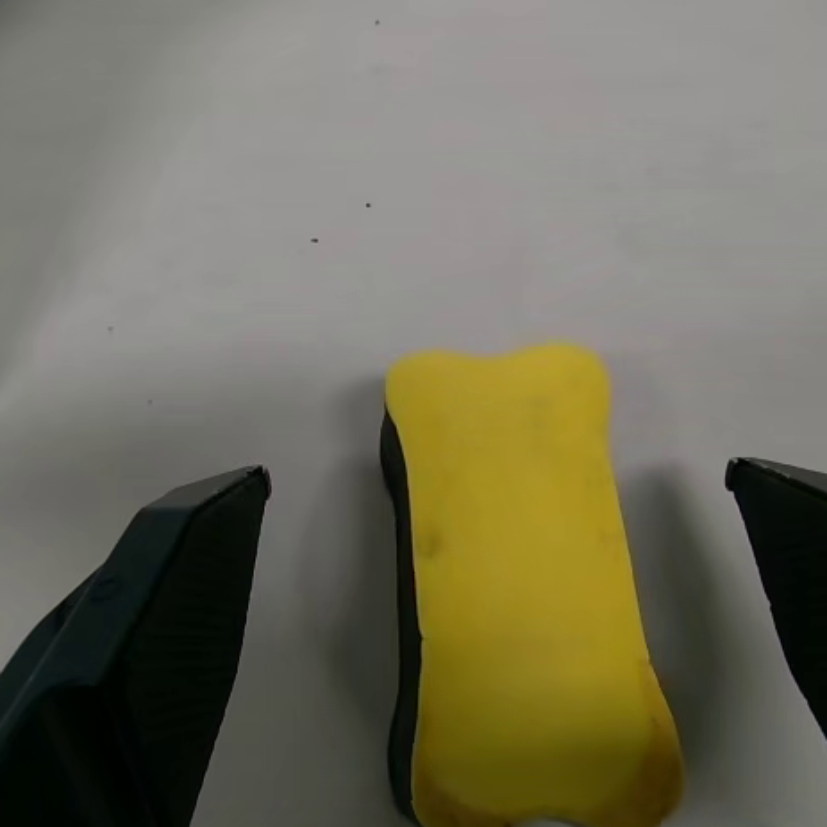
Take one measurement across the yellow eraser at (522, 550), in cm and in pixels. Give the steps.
Real size ≈ 6.8 cm
Endpoints: (511, 354), (538, 816)
Size in pixels = √((538 - 511)² + (816 - 354)²) = 463 px
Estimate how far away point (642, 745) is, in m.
0.09
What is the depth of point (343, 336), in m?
0.15
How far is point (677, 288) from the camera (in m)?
0.15
